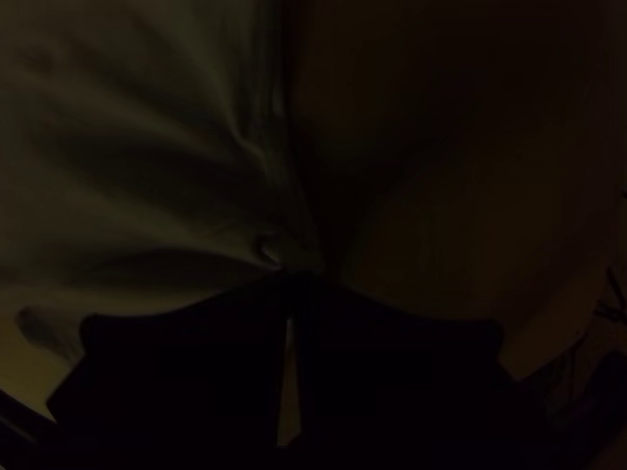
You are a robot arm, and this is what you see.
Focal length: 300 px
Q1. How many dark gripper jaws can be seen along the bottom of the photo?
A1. There are two dark gripper jaws.

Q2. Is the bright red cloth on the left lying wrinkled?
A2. The cloth on the left is wrinkled, but it is a dull greyish colour rather than bright red.

Q3. what is distance between the spot at (93,174) and the point at (288,10)
A3. roughly 4.7 inches

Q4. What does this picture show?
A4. It is a very dark view of a gripper's black jaws at the edge of a wrinkled greyish cloth, with a dim brownish surface to the right.

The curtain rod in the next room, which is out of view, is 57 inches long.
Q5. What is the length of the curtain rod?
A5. The curtain rod is 57 inches long.

